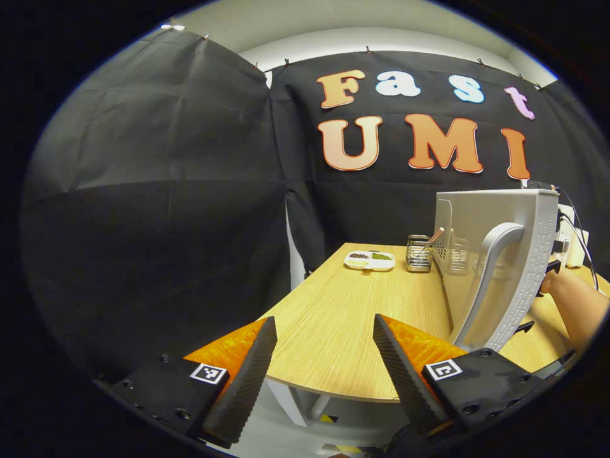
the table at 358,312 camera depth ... 37.3 centimeters
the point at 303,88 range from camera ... 89.9 centimeters
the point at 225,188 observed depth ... 70.4 centimeters
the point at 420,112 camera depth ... 69.4 centimeters
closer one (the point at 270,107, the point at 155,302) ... The point at 155,302
